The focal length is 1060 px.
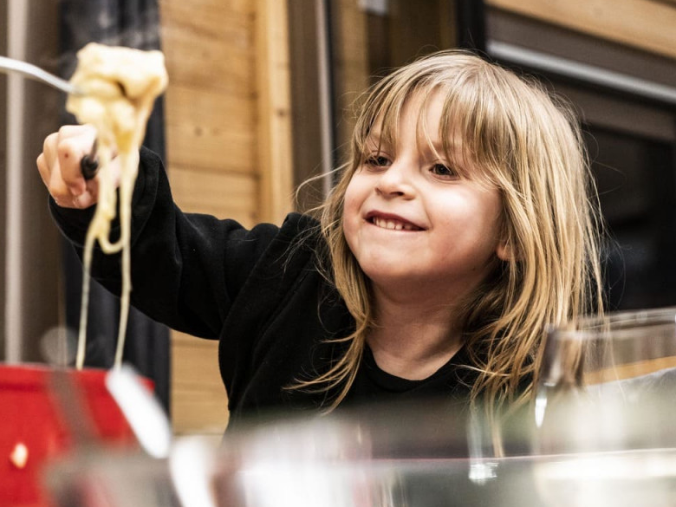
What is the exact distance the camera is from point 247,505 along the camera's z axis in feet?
1.08

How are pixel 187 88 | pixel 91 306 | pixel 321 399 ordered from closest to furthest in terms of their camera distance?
pixel 321 399 → pixel 91 306 → pixel 187 88

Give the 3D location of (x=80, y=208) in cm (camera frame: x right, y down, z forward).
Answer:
(-22, -4, 89)

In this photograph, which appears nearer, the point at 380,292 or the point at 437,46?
the point at 380,292

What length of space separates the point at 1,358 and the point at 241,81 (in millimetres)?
964

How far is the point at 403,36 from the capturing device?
103 inches

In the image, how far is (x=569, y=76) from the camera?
2.43m

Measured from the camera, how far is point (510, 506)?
15.5 inches

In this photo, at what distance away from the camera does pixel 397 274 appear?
1.06 metres

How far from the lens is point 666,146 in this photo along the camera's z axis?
2315 millimetres

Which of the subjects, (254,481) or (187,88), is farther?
(187,88)

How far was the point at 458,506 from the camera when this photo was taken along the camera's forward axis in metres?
0.38

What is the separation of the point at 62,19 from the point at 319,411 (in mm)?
1620

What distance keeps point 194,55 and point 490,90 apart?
5.44ft

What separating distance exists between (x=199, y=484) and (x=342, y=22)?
2.52 meters

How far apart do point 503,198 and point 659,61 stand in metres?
1.35

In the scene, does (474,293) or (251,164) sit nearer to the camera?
(474,293)

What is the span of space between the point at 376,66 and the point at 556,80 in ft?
1.53

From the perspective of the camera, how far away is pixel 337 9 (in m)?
2.77

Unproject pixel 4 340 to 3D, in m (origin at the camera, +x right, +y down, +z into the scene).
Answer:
(-0.76, 0.20, 2.37)

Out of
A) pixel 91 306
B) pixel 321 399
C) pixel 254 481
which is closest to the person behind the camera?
pixel 254 481

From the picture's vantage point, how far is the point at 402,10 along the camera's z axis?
8.60 feet

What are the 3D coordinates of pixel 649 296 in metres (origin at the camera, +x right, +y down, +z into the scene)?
(0.65, 0.09, 2.29)
